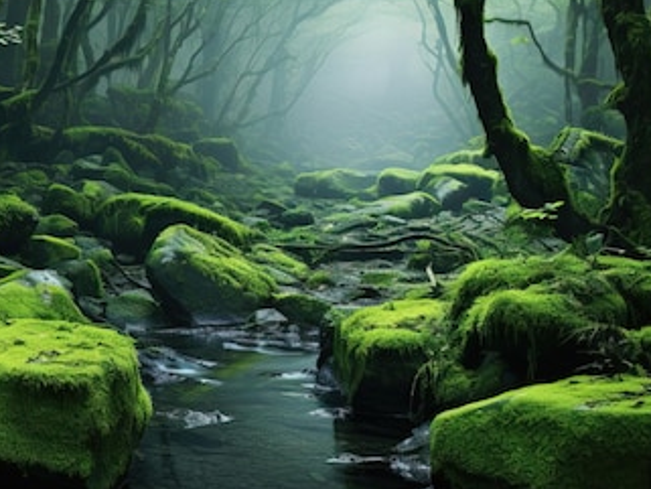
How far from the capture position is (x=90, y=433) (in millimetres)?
4766

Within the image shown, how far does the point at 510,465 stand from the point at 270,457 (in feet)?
7.10

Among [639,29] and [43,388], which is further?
[639,29]

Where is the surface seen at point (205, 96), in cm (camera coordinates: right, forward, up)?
(-611, 4376, 755)

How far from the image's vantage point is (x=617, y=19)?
9.35 meters

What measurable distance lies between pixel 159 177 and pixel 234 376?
1658cm

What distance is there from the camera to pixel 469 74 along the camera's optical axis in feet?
29.5

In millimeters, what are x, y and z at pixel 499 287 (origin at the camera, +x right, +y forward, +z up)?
(1417, 7239, -347)

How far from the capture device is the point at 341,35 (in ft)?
183

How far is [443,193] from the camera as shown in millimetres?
25510

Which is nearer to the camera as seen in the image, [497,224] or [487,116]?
[487,116]

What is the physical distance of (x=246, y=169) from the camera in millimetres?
35001

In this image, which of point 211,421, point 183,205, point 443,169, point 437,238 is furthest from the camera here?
point 443,169

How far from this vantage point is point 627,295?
6762mm

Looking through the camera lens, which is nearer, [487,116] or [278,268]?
[487,116]

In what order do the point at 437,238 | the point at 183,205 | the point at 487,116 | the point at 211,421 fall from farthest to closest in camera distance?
the point at 183,205 → the point at 437,238 → the point at 487,116 → the point at 211,421

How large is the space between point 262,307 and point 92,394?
7.89 meters

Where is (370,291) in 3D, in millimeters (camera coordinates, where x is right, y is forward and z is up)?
(662, 13206, -703)

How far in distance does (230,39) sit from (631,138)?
4150 cm

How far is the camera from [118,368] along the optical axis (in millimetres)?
5305

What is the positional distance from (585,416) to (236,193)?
2326 cm

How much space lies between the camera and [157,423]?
7.05 meters

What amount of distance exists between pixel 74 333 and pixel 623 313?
3923 mm
